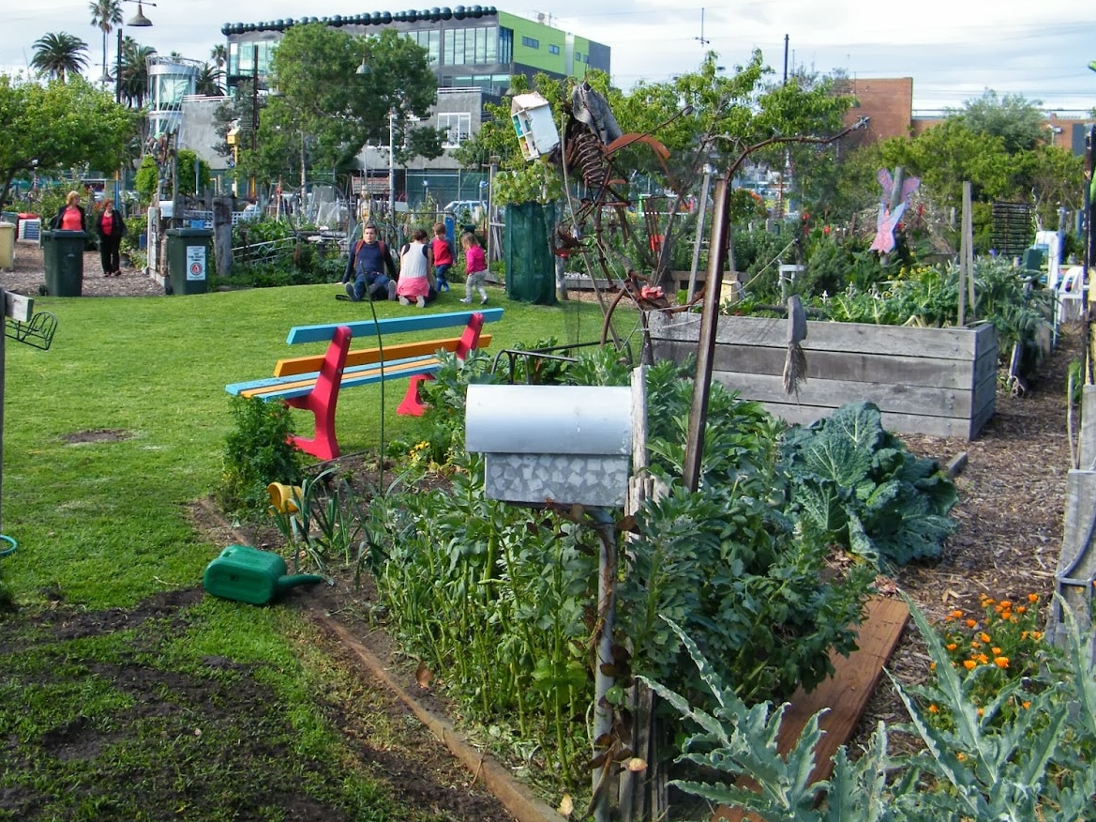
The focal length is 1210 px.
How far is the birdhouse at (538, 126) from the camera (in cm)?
696.1
